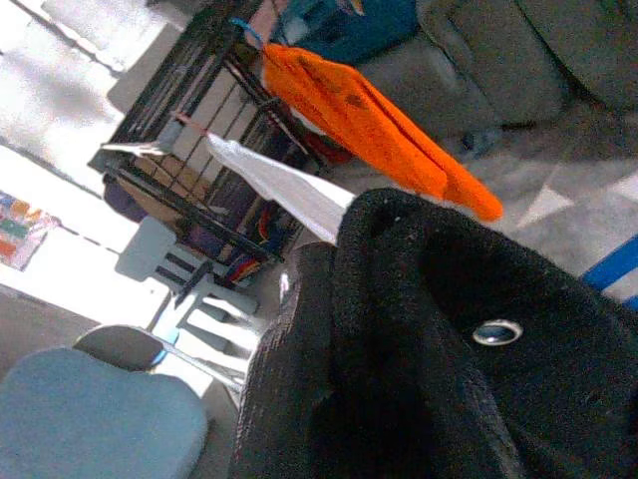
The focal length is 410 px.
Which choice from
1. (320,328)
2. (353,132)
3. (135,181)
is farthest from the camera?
(135,181)

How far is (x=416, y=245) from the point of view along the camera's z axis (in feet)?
0.23

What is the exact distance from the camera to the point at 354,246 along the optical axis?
7.1 cm

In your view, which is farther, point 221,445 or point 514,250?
point 221,445

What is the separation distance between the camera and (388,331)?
0.204ft

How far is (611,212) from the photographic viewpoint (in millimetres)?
887

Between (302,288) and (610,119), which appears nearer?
(302,288)

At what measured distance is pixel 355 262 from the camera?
0.07 metres

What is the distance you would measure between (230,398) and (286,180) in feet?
1.74

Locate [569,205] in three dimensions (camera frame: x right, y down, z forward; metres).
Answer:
(0.596, -0.087, 0.965)

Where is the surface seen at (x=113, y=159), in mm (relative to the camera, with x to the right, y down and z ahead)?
(-611, -240, 1182)

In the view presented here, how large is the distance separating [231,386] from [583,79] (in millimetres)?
1064

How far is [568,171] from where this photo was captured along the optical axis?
1.01 meters

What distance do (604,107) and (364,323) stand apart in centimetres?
124.8

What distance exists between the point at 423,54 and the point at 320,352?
3.681ft

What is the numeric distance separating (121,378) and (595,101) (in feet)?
4.40

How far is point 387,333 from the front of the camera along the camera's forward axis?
0.203ft

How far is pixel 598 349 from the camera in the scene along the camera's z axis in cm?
8.8

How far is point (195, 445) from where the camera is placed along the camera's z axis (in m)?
0.85

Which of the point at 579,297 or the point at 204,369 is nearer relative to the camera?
the point at 579,297

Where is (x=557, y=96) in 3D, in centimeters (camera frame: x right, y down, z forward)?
(57.4, -35.1, 97.4)

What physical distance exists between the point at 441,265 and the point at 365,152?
80.8cm

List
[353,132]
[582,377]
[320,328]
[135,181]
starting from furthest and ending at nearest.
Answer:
[135,181], [353,132], [582,377], [320,328]
